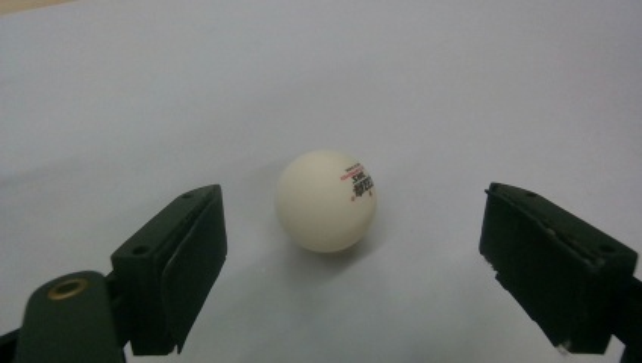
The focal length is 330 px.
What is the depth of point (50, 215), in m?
0.138
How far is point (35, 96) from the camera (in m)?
0.168
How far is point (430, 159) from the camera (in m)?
0.170
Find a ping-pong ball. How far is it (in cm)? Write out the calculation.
Location: (326, 195)
Opposite edges: (326, 150), (326, 251)
Apparent size = 251 - 150 = 101 px
True size: about 3.7 cm
Depth = focal length * true size / apparent size = 330 * 3.7 / 101 = 12.1 cm
